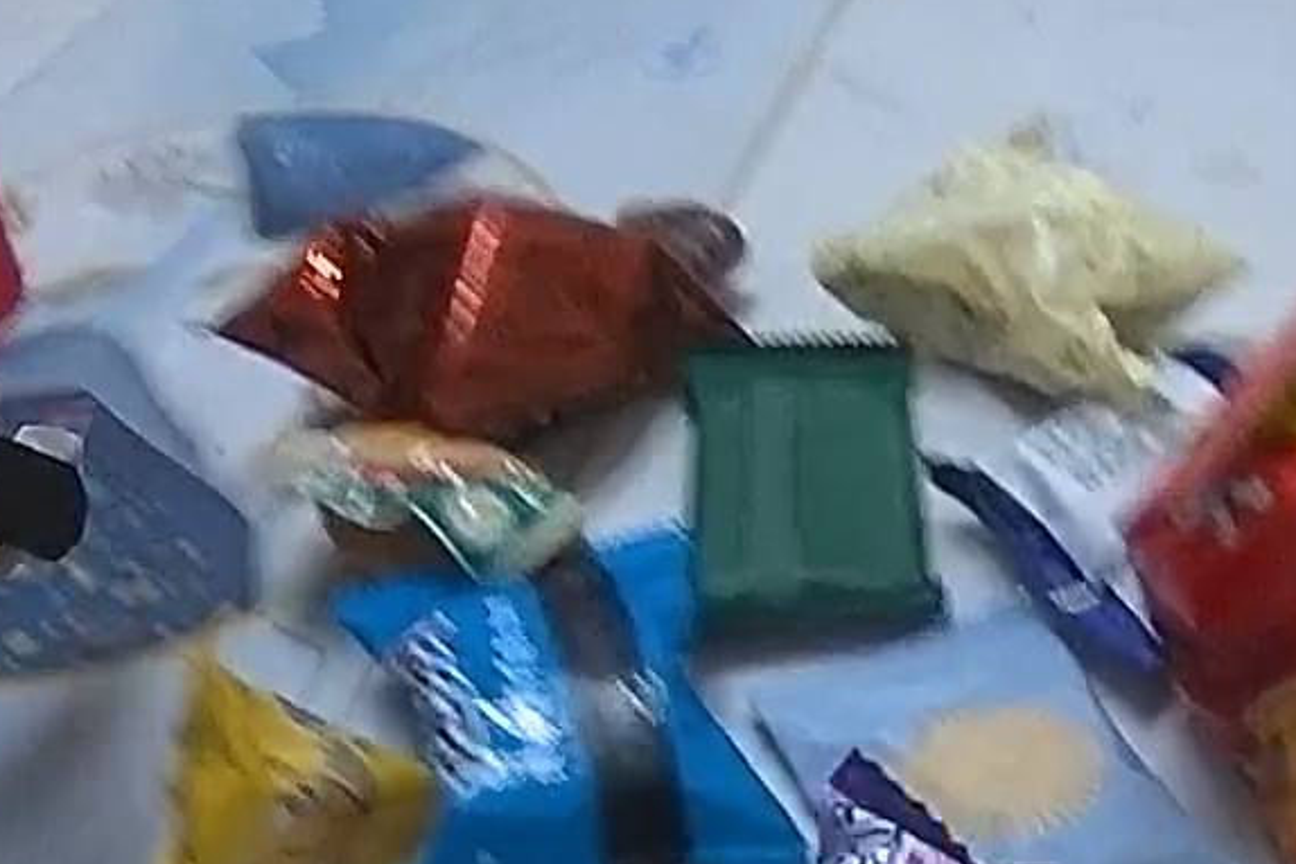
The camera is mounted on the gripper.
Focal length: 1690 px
Suppose a camera move to centre the yellow packet at pixel 276,824 is too large. Which side of centre will the yellow packet at pixel 276,824 end up on, right or left?
Answer: Right.
Sweeping your eyes right to left across the picture, which one do you see second, the blue cookie pack or the yellow packet at pixel 276,824?
Answer: The yellow packet.
Turn the photo upside down with a half-turn. Is the green bar then to the right or left of the blue cookie pack?
Answer: Left.
Splitting the image down the middle, would the left piece hold less or more of the pale yellow bag at pixel 1039,260 than the right piece?
Answer: Less.
